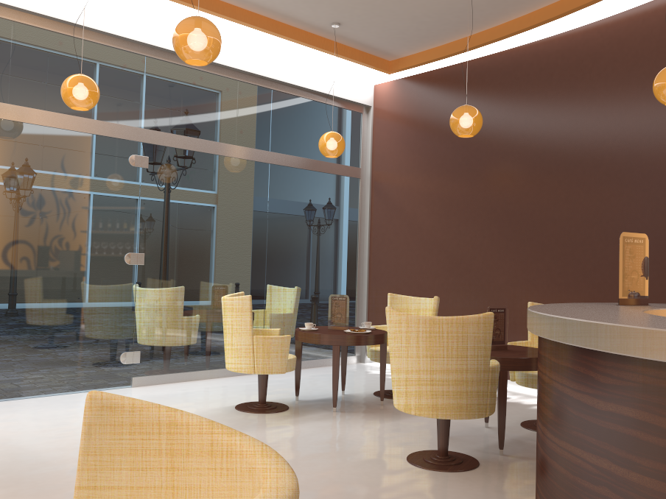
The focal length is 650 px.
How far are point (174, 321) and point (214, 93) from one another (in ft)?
8.37

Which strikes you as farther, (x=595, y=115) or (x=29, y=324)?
(x=595, y=115)

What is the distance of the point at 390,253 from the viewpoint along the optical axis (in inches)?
338

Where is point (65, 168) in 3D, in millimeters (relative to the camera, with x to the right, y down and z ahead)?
(-2528, -769, 6186)

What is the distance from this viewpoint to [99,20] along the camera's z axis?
20.7 feet

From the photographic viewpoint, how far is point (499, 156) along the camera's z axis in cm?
738

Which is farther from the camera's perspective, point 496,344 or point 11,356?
point 11,356

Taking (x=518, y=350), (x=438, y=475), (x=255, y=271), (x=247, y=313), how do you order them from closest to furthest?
(x=438, y=475) → (x=518, y=350) → (x=247, y=313) → (x=255, y=271)

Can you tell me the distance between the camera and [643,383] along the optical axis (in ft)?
6.98

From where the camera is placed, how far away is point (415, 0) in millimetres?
6573

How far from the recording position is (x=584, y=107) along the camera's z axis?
652 centimetres

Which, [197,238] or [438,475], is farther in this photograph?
[197,238]

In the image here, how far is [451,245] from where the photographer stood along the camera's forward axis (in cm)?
785

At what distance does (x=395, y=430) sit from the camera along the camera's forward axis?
517 cm

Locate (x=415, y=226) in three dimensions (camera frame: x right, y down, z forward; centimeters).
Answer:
(105, -30, 830)

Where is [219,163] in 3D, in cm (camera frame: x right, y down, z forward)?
(-128, -97, 735)

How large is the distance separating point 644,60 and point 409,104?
3104 mm

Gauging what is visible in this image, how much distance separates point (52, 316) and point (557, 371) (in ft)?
16.2

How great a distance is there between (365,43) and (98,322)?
14.5 feet

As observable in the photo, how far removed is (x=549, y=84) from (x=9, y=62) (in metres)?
5.29

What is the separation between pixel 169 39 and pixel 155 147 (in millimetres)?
1146

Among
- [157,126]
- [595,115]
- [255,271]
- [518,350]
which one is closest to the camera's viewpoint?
[518,350]

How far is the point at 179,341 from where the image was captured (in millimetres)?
7007
